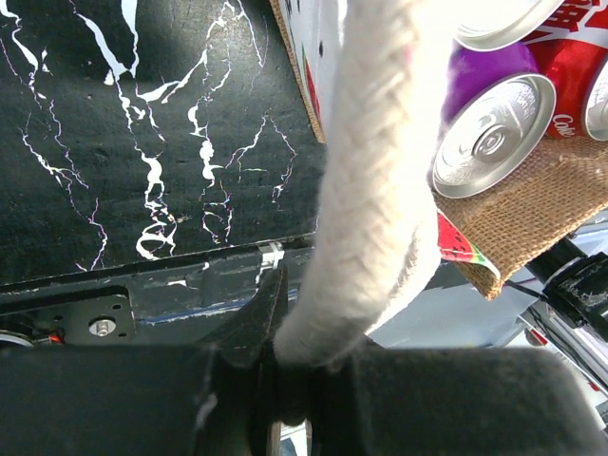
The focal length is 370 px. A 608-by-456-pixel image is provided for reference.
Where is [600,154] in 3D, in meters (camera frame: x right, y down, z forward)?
(0.134, -0.034, 0.162)

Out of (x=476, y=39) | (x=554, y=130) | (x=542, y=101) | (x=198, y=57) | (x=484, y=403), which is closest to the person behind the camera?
(x=484, y=403)

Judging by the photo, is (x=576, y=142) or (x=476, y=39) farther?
(x=576, y=142)

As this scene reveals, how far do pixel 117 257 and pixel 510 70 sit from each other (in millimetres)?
255

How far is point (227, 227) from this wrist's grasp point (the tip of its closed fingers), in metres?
0.15

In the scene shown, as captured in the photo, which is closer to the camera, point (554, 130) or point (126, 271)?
point (554, 130)

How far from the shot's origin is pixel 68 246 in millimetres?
241

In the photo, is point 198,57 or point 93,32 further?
point 198,57

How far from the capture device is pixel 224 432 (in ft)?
0.14

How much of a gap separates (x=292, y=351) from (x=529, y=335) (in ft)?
3.37

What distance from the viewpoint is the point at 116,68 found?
0.18 meters

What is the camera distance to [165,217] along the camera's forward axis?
0.835 feet

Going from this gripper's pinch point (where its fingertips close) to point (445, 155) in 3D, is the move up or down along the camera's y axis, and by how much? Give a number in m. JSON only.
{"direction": "up", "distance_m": 0.047}

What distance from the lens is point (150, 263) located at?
0.28 m

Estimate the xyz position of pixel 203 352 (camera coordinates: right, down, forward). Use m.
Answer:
(-0.008, 0.011, 0.034)

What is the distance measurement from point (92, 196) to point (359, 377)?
233 mm

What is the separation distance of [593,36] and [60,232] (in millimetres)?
285

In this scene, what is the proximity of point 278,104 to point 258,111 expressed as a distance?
13mm

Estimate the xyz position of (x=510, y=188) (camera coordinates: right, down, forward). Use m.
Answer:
(0.093, -0.018, 0.161)

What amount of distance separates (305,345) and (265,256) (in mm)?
268

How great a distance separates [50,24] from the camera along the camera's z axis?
0.16m

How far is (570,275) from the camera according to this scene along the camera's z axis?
45.9 centimetres

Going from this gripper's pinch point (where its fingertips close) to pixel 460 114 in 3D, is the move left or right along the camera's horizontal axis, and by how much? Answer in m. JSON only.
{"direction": "right", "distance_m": 0.058}

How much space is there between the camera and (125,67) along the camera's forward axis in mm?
182

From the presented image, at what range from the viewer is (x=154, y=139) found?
21.4cm

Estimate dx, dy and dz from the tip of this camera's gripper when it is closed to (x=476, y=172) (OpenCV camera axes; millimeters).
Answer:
(77, -43, 6)

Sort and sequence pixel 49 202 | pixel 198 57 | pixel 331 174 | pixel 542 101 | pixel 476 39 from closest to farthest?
pixel 331 174 → pixel 476 39 → pixel 542 101 → pixel 198 57 → pixel 49 202
